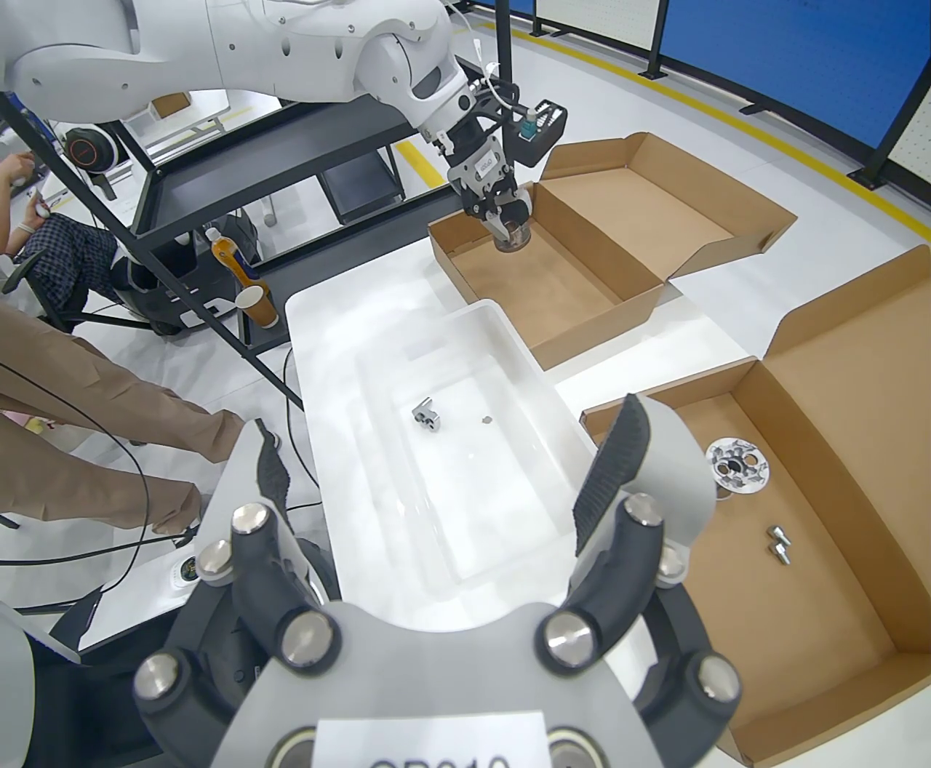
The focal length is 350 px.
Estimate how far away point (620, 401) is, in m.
0.395
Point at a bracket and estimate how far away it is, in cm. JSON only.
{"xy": [428, 416], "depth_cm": 46.1}
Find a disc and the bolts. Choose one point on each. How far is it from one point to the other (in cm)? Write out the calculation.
Disc: pixel (736, 466), depth: about 33.1 cm
Bolts: pixel (779, 547), depth: about 33.1 cm
Gap in the image plane: about 9.6 cm
Depth gap = 33.1 - 33.1 = 0.0 cm
Distance = sqrt(gap in the image plane^2 + depth gap^2) = sqrt(9.6^2 + 0.0^2) = 9.6 cm
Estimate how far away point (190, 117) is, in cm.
128.6
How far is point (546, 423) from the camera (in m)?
0.438
